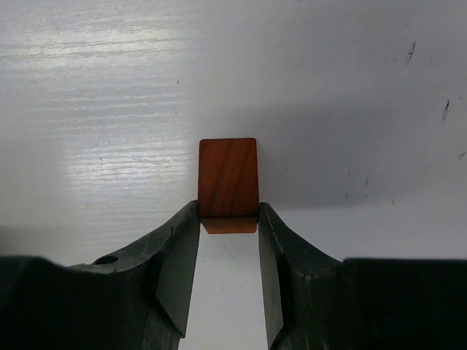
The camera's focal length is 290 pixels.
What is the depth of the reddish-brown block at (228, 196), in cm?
15.4
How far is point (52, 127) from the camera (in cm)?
14.7
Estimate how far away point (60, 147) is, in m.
0.15
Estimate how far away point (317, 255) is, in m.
0.08
